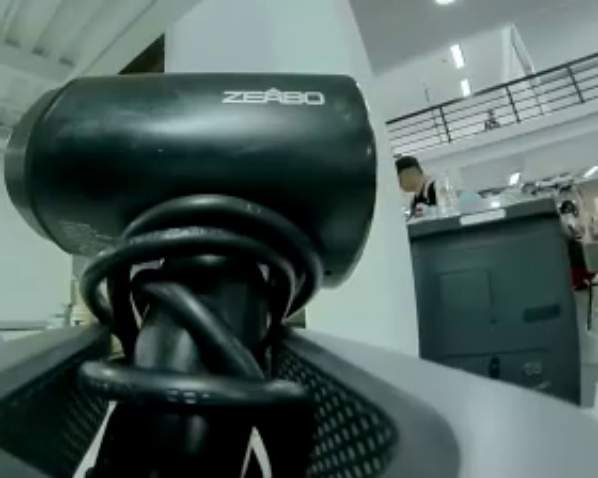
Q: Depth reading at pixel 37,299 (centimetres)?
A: Approx. 278.8 cm.
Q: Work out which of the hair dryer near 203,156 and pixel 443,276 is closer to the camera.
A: The hair dryer near 203,156.
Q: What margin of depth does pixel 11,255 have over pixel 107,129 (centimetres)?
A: Approx. 246.7 cm.
